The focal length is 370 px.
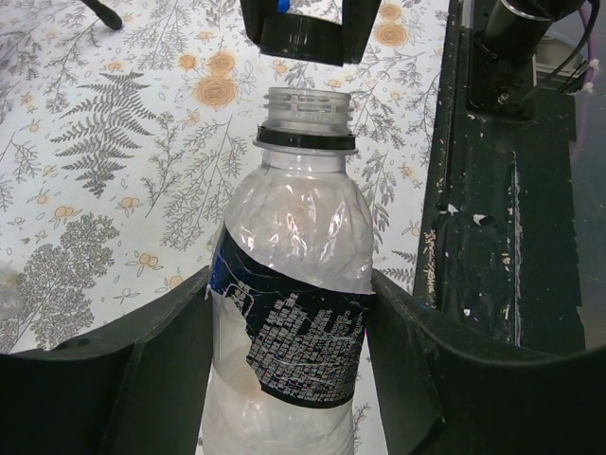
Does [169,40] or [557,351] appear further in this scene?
[169,40]

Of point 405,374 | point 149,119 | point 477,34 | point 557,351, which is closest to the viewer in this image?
point 405,374

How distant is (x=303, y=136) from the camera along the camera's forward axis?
10.1cm

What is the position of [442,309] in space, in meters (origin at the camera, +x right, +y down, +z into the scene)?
(0.125, 0.067, 0.315)

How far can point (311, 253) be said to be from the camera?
10.0 centimetres

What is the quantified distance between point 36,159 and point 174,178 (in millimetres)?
140

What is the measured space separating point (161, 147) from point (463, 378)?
36.3 cm

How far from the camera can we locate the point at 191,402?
0.109 meters

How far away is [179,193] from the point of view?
13.68 inches

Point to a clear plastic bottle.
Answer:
(294, 285)

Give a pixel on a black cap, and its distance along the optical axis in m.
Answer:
(301,39), 0.114 m

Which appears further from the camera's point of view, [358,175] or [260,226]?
[358,175]

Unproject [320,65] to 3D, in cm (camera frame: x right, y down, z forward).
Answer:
(2.8, -18.6, 41.6)

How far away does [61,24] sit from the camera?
0.436 meters

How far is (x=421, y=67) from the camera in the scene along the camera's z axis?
419 mm

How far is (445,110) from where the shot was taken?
1.298 ft

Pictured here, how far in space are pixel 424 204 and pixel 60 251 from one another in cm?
33.3

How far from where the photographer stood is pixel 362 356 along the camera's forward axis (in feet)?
0.960

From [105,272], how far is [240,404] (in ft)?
0.800
